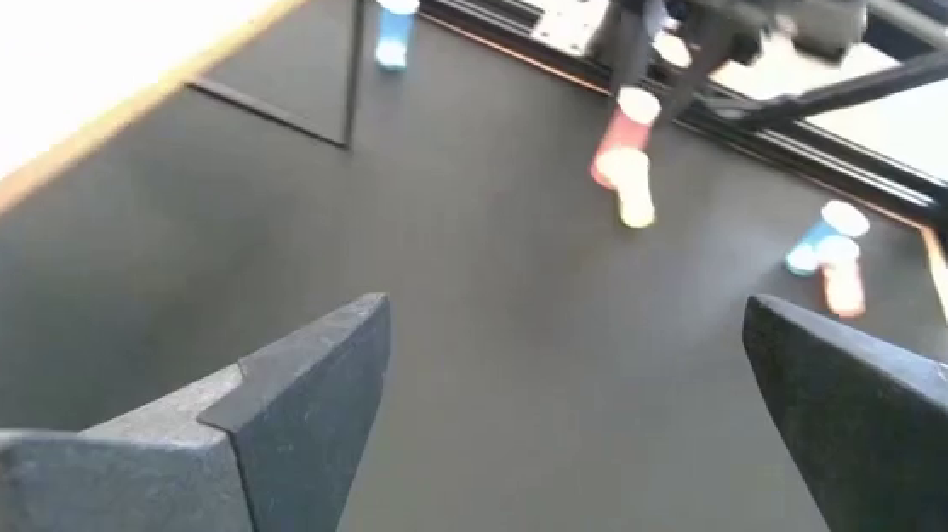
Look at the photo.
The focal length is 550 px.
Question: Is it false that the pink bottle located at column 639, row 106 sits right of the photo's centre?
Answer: no

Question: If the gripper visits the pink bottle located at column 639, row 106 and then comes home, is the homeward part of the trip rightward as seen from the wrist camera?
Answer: no

